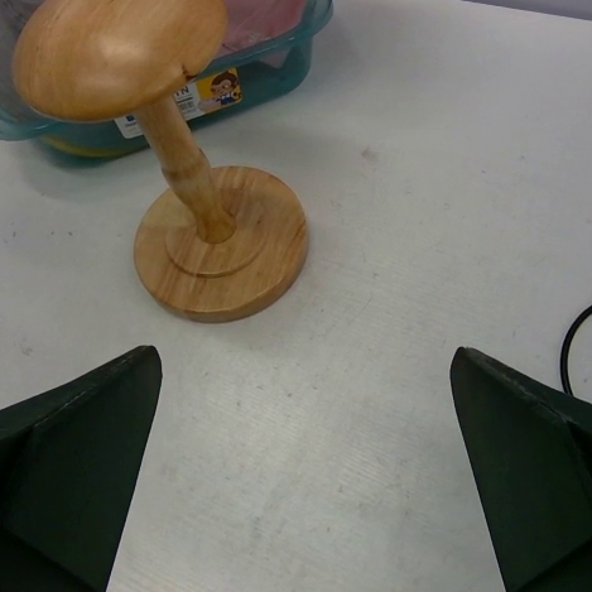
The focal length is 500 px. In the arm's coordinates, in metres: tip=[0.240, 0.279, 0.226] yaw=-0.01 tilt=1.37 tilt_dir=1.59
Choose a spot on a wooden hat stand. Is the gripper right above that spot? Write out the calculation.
Wooden hat stand: at (104, 52)
Going straight down, the gripper lands at: (350, 467)
Offset right in the image ≈ -0.097 m
Offset up in the image ≈ 0.161 m
Image right, in the arm's axes = (cos(yaw), sin(yaw)) = (cos(-0.01), sin(-0.01)) = (1.000, -0.010)
Image up, in the arm's axes = (-sin(yaw), cos(yaw)) = (0.010, 1.000)
Move = offset right × image right + offset up × image up = -0.097 × (1.000, -0.010) + 0.161 × (0.010, 1.000) = (-0.095, 0.162) m
Goal = tip + move = (0.240, 0.279) + (-0.095, 0.162) = (0.145, 0.441) m
Length of the move = √((-0.095)² + 0.162²) = 0.188 m
Lined up (within 0.02 m)? 0.188 ≥ 0.02, so no
